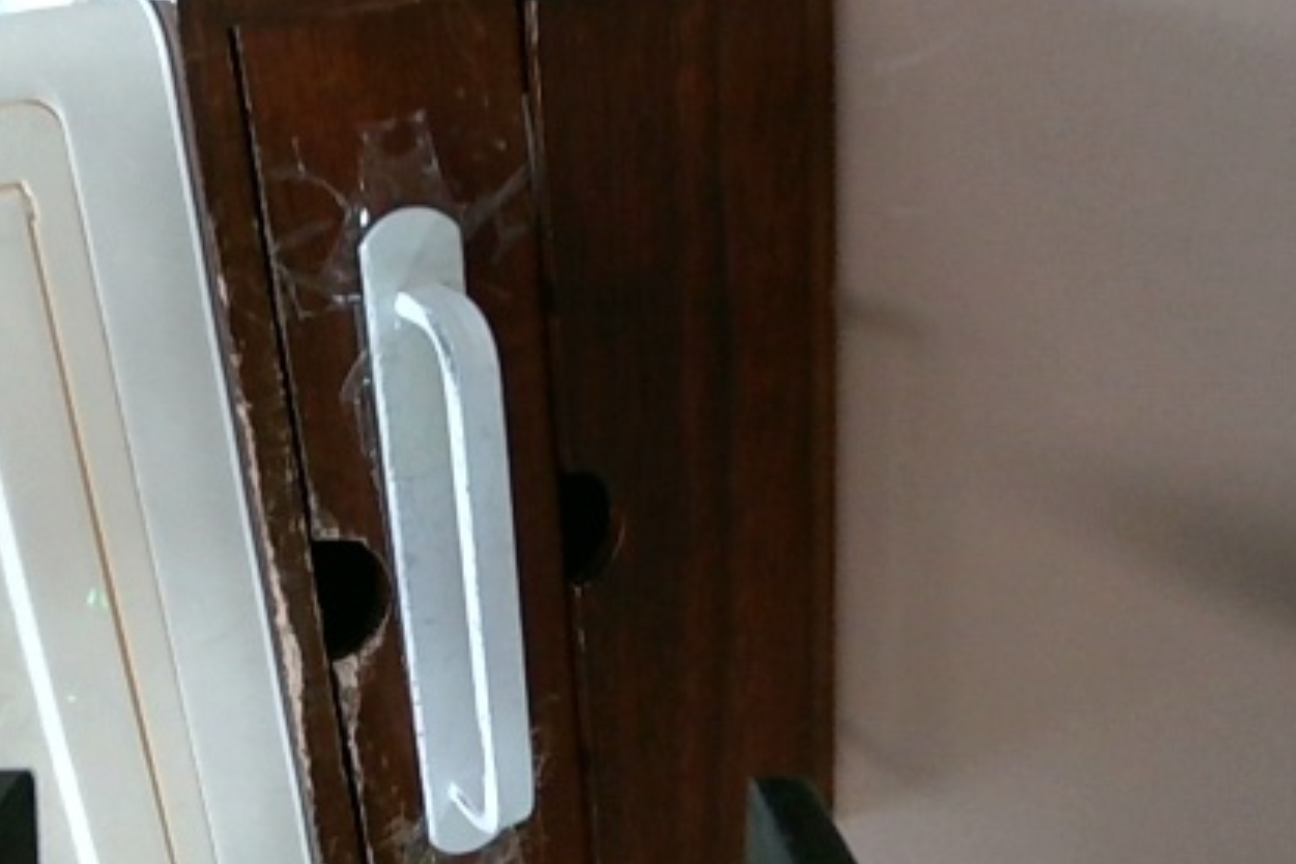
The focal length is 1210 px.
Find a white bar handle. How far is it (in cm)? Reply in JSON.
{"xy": [449, 520], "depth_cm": 34.7}
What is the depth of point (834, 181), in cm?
39.3
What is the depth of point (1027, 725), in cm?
38.3
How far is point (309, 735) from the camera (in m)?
0.35
